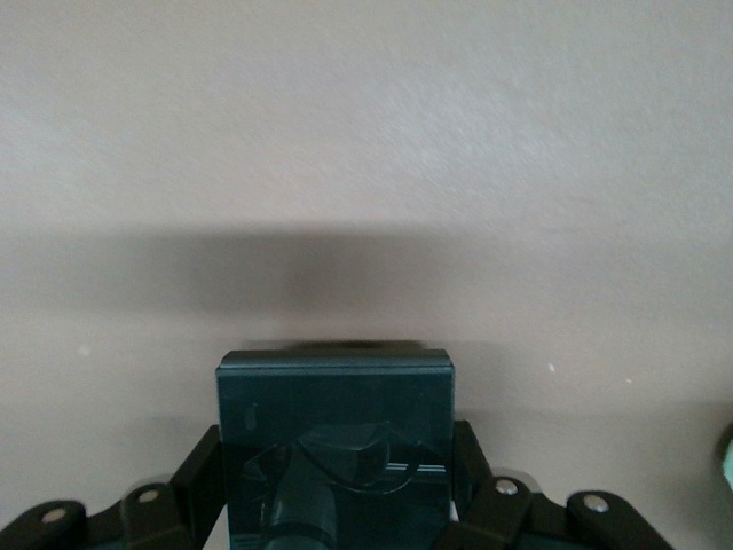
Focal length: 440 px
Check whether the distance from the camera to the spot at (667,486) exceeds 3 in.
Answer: Yes.
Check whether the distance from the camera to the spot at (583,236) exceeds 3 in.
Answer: Yes.
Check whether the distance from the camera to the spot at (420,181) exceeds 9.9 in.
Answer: No.
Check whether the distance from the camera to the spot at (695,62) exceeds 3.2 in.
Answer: Yes.
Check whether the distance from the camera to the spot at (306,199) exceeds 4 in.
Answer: Yes.
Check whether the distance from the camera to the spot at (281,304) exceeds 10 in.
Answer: No.
